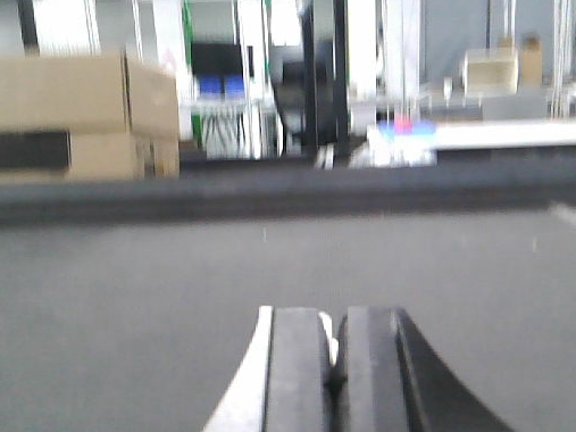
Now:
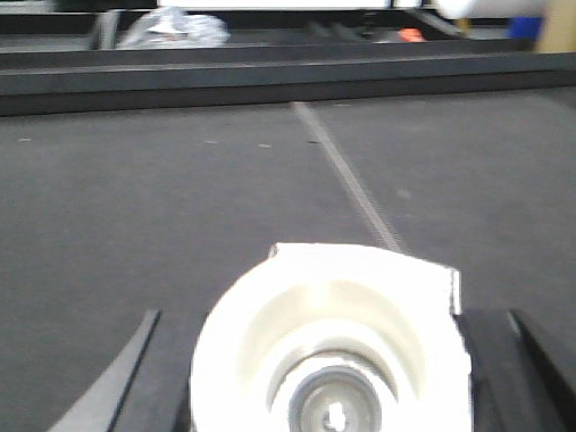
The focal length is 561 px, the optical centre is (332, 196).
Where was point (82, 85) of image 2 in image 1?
[322, 187]
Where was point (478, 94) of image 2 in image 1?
out of view
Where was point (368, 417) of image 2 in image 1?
out of view
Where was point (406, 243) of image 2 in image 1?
out of view
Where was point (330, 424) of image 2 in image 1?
out of view
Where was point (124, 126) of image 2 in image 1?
[363, 227]
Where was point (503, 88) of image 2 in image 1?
out of view
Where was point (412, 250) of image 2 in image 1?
out of view
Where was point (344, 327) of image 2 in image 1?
out of view
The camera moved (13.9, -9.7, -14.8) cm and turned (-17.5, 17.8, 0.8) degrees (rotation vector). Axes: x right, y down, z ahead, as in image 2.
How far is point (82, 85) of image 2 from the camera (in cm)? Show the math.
Same point in image 1: (322, 187)
Lens distortion: small
Corrected for the turn = (322, 187) rotated by (17.5, -17.8, -0.8) degrees = (132, 3)
Parallax in y = 3 - 85 = -82 px
Pixels from centre = 3 - 196 = -193 px
Depth = (focal length * move down - pixels from centre * move ahead) / parallax = (561 * (-9.7) - (-193) * (-14.8)) / (-82) = (-5441.7 - 2856.4) / (-82) = -8298.1 / (-82) = 101.2 cm
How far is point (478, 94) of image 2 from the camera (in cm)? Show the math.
Same point in image 1: out of view, so can't triangulate
Estimated depth: about 126.2 cm
